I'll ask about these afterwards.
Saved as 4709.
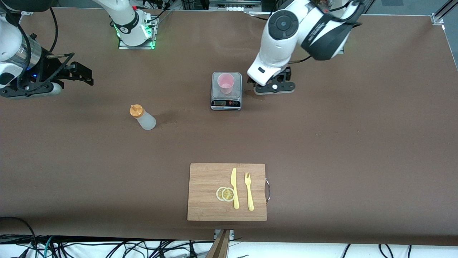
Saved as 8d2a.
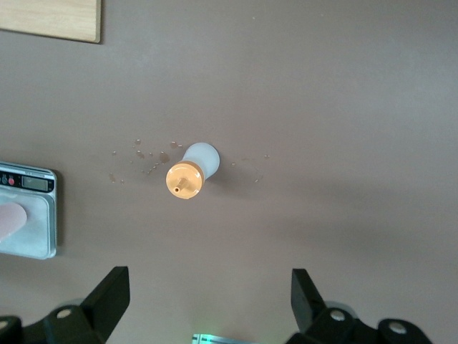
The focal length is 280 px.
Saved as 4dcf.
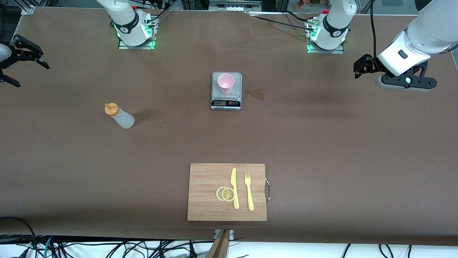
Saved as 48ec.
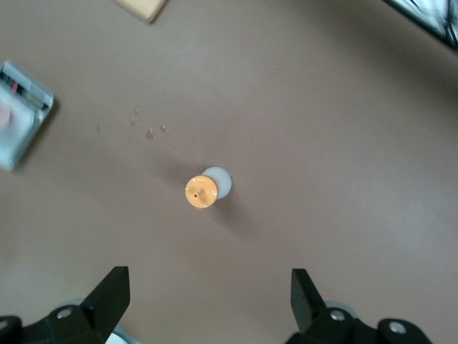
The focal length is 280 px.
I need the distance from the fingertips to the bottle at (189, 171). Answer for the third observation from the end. The separation between the fingertips and the bottle at (189, 171) measures 24.7 centimeters.
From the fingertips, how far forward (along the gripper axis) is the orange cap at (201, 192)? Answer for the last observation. Along where the gripper points, the separation between its tips and the orange cap at (201, 192) is 29.0 centimeters.
